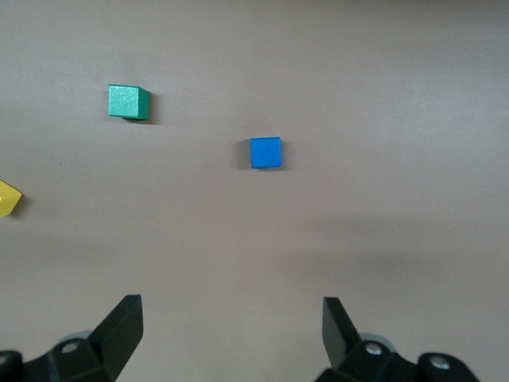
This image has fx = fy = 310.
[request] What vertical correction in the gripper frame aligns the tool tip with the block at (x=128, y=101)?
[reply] You'd move 166 mm up.
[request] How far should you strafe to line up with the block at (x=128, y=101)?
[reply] It comes to 190 mm to the left.
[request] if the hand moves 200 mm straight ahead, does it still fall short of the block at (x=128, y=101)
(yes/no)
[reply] Yes.
